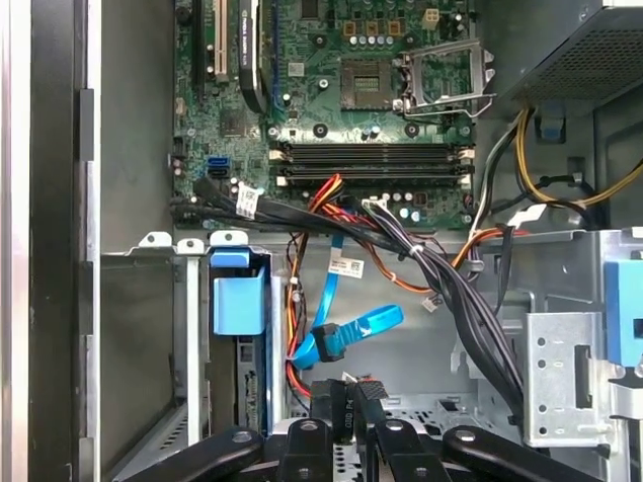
Give the depth of the spot at pixel x=464, y=121 relative to the camera. 32.9cm
Depth estimate for the spot at pixel x=412, y=251, please. 25.9cm
please estimate depth for the spot at pixel x=615, y=27 20.7cm
Would you say the spot at pixel x=542, y=238 or the spot at pixel x=479, y=66 is farther from the camera? the spot at pixel x=479, y=66
What is the depth value of the spot at pixel x=354, y=154? 32.1cm
